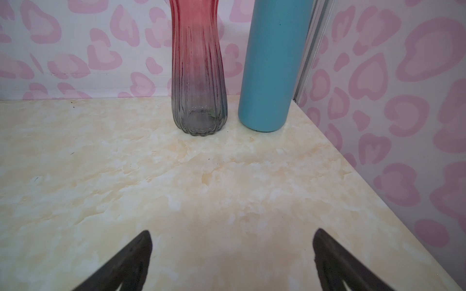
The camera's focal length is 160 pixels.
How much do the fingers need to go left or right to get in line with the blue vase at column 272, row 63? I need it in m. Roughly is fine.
Approximately 0.06 m right.
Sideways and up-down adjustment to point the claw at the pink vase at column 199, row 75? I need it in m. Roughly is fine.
Just 0.04 m left and 0.07 m up.
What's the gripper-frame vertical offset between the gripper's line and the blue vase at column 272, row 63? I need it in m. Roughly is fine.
0.08 m up relative to the gripper axis.
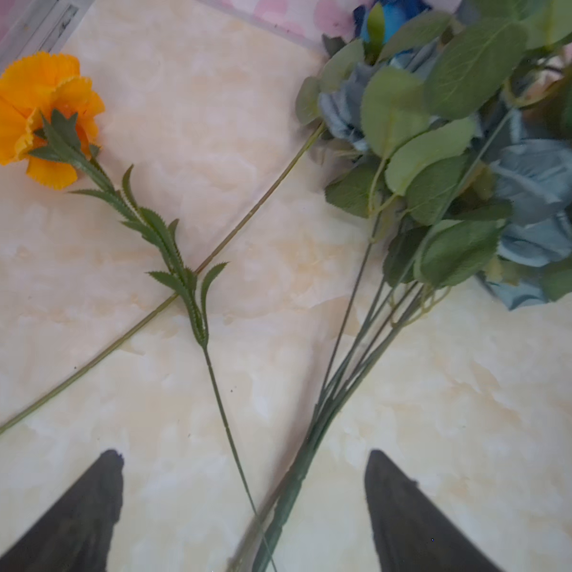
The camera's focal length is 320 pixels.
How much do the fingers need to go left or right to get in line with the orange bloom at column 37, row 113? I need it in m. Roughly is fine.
Approximately 0.11 m left.
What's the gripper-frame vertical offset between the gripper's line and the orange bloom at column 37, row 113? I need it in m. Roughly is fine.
0.09 m up relative to the gripper axis.
